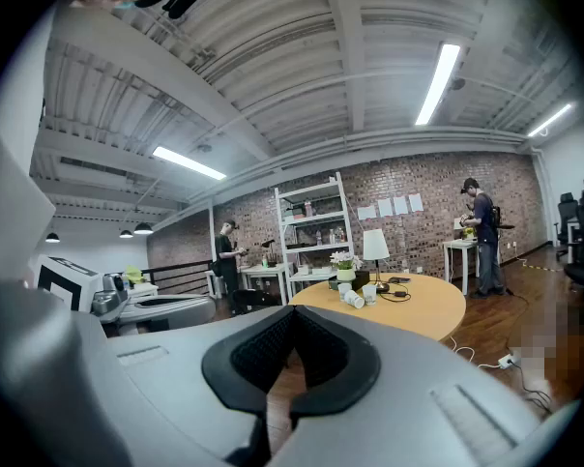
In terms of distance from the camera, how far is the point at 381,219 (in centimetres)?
217.1

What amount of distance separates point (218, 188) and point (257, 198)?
980 mm

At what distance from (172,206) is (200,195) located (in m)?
1.638

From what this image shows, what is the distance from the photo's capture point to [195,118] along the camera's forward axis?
149.0 cm

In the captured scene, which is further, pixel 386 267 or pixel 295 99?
pixel 386 267

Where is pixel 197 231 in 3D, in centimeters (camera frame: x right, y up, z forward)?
(-268.1, 5.7, 374.6)

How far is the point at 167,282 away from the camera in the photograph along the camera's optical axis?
8.010ft

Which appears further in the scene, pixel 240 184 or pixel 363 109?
pixel 240 184

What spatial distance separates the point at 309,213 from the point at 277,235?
37.68 inches

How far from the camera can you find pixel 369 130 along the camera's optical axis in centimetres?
211.8

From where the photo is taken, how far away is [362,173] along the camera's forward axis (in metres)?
2.290

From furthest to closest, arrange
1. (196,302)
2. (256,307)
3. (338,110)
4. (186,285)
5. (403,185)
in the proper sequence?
(186,285)
(256,307)
(403,185)
(338,110)
(196,302)

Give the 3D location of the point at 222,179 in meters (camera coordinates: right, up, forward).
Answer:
(-1.436, 1.123, 2.770)

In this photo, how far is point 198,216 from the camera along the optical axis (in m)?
3.757

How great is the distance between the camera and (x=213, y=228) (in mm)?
3397

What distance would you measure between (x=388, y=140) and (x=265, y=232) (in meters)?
2.793

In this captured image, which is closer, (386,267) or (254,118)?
(254,118)

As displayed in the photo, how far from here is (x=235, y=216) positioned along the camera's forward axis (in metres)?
3.247

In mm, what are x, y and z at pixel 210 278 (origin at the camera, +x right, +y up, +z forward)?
(-1840, -1019, 2964)

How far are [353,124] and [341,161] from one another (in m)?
0.751

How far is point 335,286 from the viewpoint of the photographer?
37.19 inches

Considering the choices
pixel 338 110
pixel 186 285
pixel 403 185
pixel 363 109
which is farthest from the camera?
pixel 186 285

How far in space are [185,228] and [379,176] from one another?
526.2 centimetres
